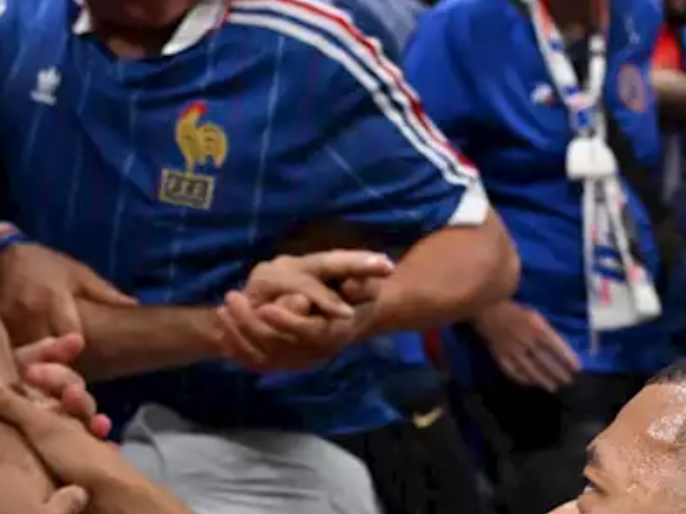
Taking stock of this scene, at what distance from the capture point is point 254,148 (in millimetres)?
2369

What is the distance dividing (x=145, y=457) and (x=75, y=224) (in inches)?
13.3

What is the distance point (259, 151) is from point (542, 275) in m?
1.14

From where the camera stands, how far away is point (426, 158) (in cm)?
241

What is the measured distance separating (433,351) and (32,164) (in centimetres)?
127

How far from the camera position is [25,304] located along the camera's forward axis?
1.98 metres

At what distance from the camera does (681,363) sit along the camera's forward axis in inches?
55.6

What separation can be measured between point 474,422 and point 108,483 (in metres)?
1.75

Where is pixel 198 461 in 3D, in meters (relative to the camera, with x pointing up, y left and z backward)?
(-0.28, 0.20, -2.37)

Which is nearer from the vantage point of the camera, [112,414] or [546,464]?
[112,414]

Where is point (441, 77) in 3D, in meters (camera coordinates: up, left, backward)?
(0.34, -0.19, -3.39)

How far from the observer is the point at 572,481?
120 inches

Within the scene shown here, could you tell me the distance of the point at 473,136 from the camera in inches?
134

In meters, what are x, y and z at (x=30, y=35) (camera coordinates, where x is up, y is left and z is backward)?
(0.31, 0.44, -2.44)

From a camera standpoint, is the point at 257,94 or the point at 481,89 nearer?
the point at 257,94

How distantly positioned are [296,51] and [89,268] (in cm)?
41

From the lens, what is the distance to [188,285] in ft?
7.87

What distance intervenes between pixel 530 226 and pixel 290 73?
113 centimetres

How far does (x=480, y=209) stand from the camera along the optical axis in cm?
245

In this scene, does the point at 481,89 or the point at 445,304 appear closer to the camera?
the point at 445,304

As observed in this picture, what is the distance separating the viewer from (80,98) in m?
2.39
